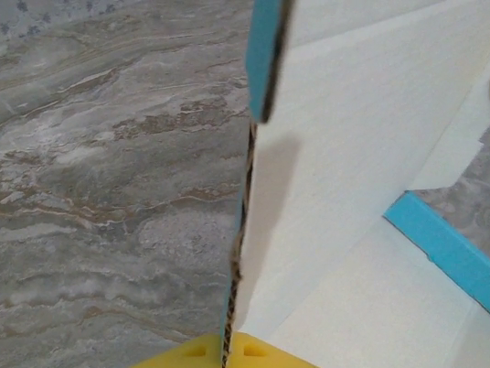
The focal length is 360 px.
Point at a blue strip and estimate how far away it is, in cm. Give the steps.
Location: (463, 263)
Edges: (443, 271), (470, 241)
Span in the image = √((470 - 443)² + (271 - 241)²) = 40 px
True span ≈ 2.8 cm
Distance = focal length × true span / span in the image = 360 × 2.8 / 40 = 25.2 cm
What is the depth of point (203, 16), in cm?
48.6
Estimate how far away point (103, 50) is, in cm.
40.5
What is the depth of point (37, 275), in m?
0.230
